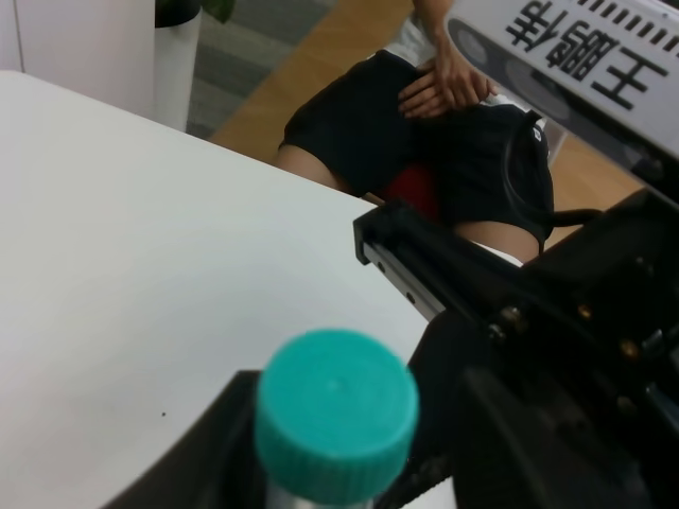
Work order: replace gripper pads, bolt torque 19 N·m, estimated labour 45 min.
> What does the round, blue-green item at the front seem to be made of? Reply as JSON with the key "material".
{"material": "plastic"}
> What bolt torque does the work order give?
The work order gives a bolt torque of 19 N·m.
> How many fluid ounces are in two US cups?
16 US fluid ounces
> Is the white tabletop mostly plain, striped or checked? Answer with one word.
Plain
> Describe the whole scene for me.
A black gripper reaches over a white table, with a blurry teal cap close to the camera. Beyond the table, a person in dark shorts sits with their hands in their lap. A white strip with large dark characters and tick marks is at the upper right.
> How far from the camera would you say pixel 244,406 is in inches? A rough figure will do. Reply in plain English.
The camera is 4in from pixel 244,406.
